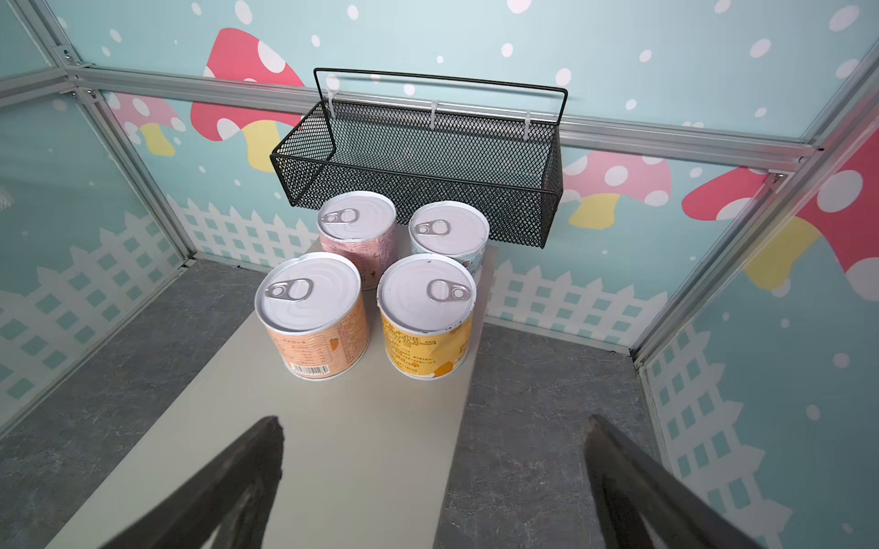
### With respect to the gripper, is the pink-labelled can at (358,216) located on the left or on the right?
left

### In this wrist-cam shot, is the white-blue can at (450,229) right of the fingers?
yes

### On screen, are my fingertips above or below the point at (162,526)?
above

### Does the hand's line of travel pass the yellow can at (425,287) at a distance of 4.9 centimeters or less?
yes

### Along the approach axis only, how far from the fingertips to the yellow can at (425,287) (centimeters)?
14.4 centimeters

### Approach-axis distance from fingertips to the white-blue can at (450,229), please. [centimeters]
20.6 centimeters

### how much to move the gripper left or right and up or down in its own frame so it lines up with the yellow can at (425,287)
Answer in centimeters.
left 0.2 centimeters / down 3.6 centimeters

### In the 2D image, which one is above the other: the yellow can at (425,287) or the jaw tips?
the yellow can at (425,287)

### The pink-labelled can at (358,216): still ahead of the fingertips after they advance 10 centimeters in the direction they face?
yes

